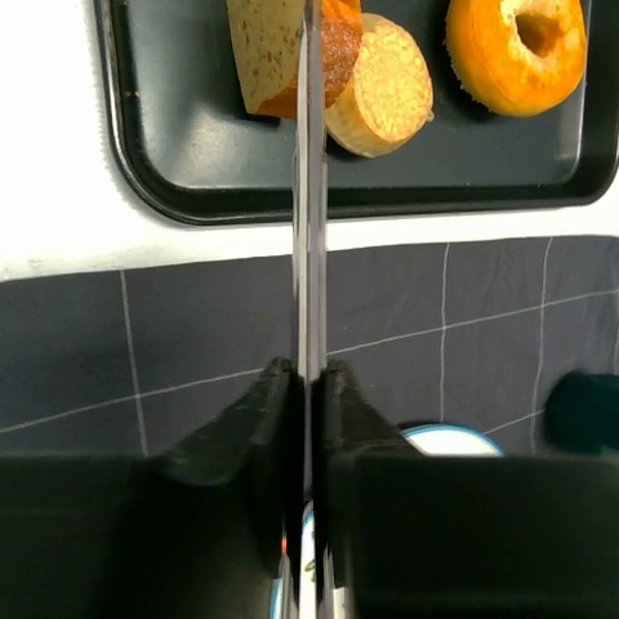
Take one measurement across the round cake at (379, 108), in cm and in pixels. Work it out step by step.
Real span ≈ 6.1 cm
Endpoints: (362, 155), (409, 34)
Span in pixels = √((409 − 362)² + (155 − 34)²) = 130 px
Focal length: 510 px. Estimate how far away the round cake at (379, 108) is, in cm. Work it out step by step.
Depth = focal length × real span ÷ span in pixels = 510 × 6.1 ÷ 130 = 23.9 cm
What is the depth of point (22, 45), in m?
0.202
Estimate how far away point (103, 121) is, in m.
0.220
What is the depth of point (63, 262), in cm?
22.3
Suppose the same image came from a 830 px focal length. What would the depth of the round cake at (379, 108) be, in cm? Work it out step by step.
Depth = focal length × real span ÷ span in pixels = 830 × 6.1 ÷ 130 = 38.9 cm
